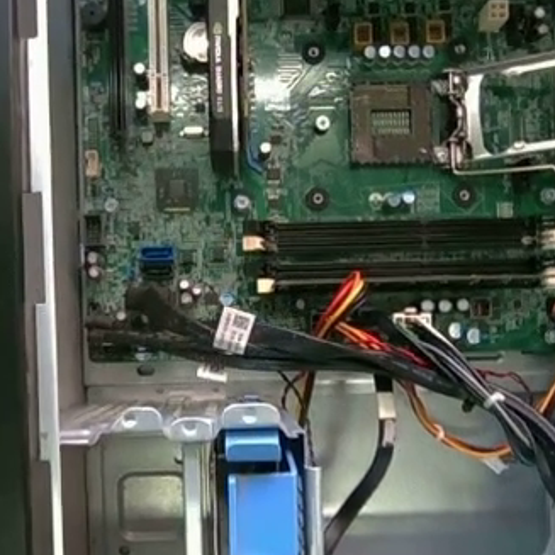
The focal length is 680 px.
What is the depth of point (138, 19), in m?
0.339
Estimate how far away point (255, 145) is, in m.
0.341
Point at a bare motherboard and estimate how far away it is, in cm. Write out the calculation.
Position in the image: (289, 123)
Edge pixels: (82, 145), (542, 145)
Size in the image = 542 - 82 = 460 px
True size ≈ 22.6 cm
Distance = focal length × true size / size in the image = 680 × 22.6 / 460 = 33.4 cm
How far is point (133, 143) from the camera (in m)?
0.342
